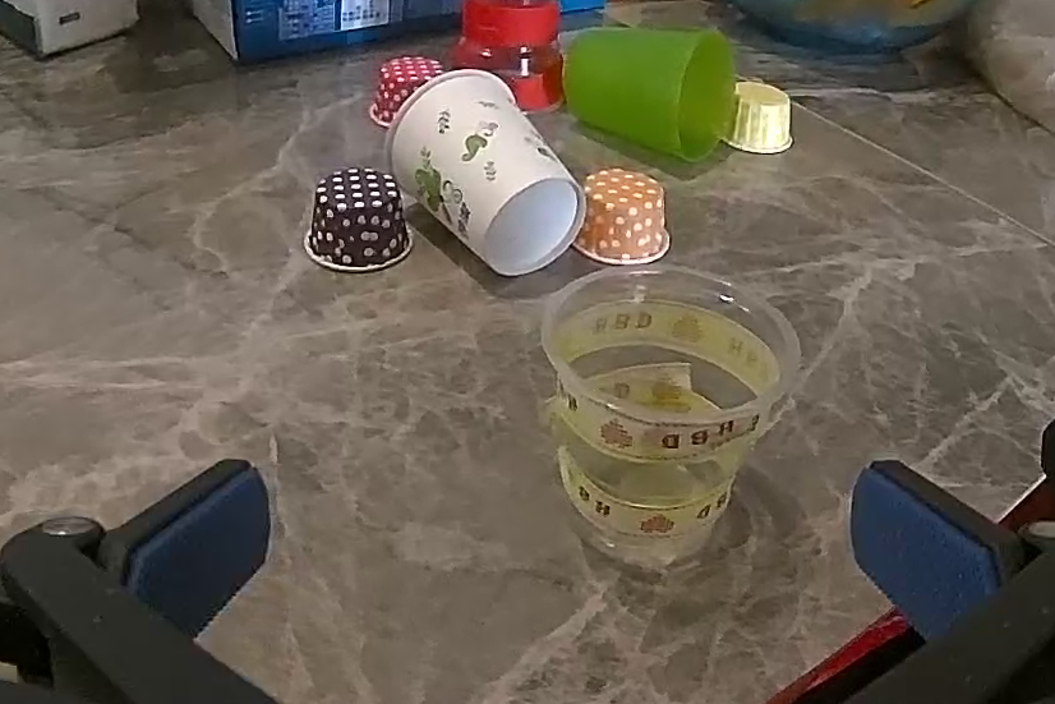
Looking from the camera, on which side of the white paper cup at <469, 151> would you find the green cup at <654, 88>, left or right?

Right.

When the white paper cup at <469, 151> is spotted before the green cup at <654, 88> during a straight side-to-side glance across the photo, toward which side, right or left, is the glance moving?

Right.

